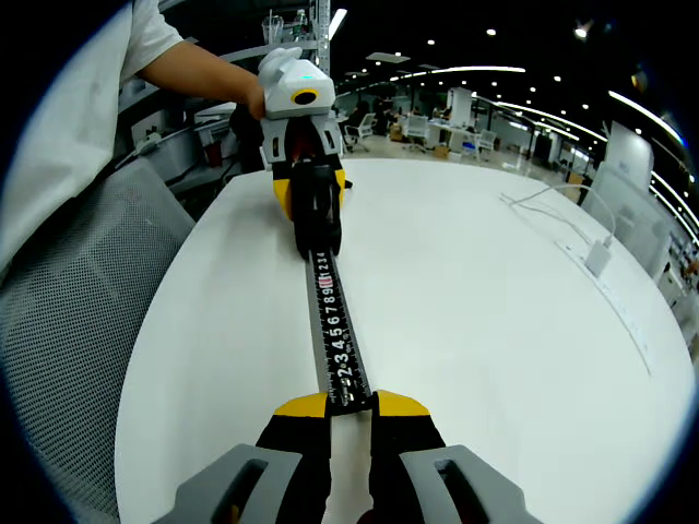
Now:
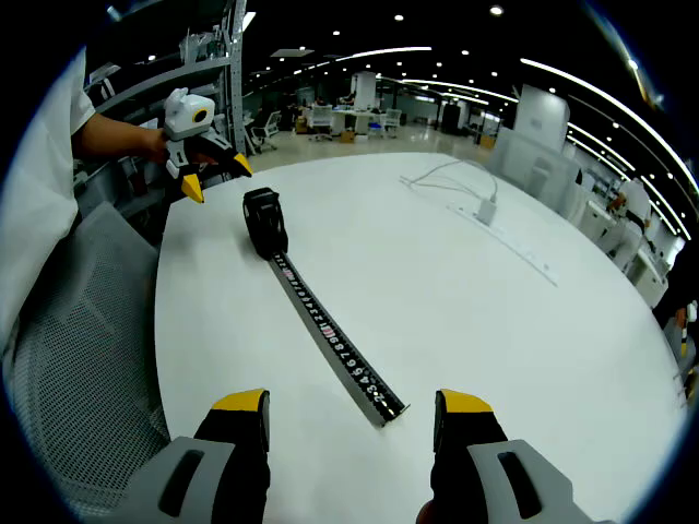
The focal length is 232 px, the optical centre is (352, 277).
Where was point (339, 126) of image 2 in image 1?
[433, 139]
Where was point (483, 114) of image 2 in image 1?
[573, 150]
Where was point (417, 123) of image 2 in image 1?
[510, 151]
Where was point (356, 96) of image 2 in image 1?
[452, 112]
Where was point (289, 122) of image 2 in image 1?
[384, 128]
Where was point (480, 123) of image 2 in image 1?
[569, 160]
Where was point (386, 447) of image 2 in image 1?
out of view
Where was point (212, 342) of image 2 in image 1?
[194, 356]
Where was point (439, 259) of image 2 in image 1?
[548, 315]
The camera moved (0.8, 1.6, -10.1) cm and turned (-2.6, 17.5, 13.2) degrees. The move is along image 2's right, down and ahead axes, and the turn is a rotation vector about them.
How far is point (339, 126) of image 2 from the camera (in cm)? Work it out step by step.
Same point in image 1: (433, 139)
Lens distortion: too large to triangulate
Depth: about 360.8 cm
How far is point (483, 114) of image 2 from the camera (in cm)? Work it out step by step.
Same point in image 1: (573, 150)
Lens distortion: too large to triangulate
Depth: about 370.4 cm
